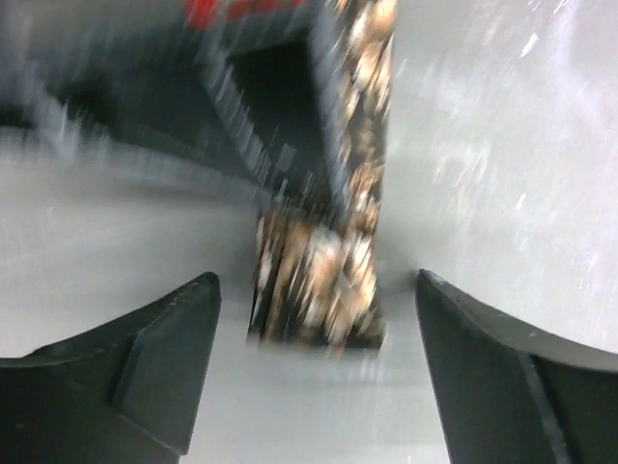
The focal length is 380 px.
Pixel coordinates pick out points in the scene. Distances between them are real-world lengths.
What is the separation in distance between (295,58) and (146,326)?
0.237 ft

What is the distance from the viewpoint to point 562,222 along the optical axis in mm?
144

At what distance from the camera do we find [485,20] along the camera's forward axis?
0.13 m

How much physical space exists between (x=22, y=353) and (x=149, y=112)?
145 mm

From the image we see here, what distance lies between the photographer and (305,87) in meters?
0.09

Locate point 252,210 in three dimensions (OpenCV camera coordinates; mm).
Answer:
(-24, -9, 149)

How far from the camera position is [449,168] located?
14.1 centimetres

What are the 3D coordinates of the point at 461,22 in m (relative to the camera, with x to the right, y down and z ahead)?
(0.051, -0.073, 0.130)

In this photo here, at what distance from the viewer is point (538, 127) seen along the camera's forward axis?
13.6 cm

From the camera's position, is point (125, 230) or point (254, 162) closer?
point (254, 162)

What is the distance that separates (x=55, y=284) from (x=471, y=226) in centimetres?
17.4

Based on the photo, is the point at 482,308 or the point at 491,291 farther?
the point at 491,291

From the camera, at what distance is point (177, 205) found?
15.0cm

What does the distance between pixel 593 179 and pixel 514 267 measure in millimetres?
43

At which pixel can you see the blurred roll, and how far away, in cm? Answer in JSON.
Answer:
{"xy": [319, 291], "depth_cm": 12.3}

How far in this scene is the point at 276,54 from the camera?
0.08 m

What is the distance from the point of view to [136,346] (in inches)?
3.28

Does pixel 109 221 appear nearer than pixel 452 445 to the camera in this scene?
No
